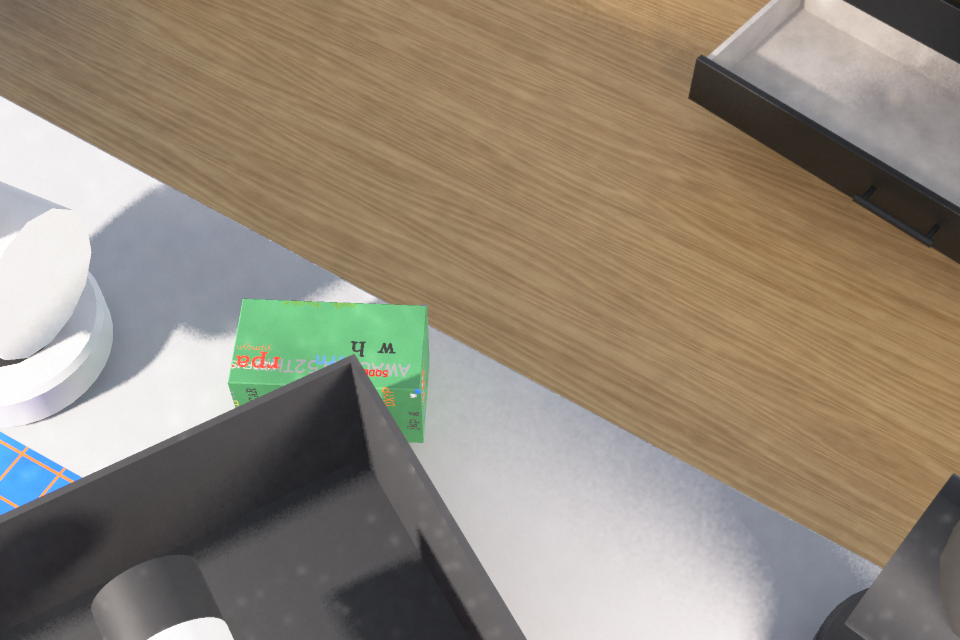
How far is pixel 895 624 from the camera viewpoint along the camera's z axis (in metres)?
0.603

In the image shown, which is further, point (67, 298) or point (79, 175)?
point (79, 175)

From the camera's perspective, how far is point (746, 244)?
176.9 centimetres

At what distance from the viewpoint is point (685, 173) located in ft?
6.042

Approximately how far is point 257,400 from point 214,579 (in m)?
0.137

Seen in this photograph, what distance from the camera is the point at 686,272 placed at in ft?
5.708

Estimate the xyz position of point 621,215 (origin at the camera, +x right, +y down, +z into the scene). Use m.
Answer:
(0.203, -0.150, 1.796)

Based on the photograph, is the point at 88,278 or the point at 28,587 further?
the point at 88,278

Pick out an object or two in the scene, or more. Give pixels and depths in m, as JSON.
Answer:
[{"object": "box", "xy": [329, 337], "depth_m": 0.803}]

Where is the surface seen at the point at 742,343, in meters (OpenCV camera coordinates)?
(0.351, 0.031, 1.674)

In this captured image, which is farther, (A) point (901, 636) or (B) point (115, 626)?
(B) point (115, 626)

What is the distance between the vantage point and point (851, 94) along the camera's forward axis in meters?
1.792

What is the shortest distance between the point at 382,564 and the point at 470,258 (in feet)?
3.260

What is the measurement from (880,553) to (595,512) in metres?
0.820

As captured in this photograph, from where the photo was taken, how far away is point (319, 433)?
0.776 metres

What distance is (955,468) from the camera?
5.157 feet

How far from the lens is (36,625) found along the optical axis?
2.501 ft

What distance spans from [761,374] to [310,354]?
38.51 inches
